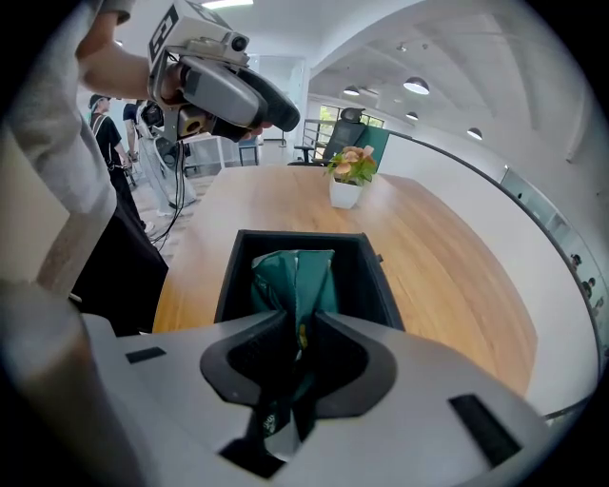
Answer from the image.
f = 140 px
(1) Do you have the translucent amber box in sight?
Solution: no
(2) Give a pixel on the box, and its distance along the optical axis in cm.
Solution: (x=371, y=277), 11.6cm
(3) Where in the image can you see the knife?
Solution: not found
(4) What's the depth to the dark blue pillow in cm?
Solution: not in frame
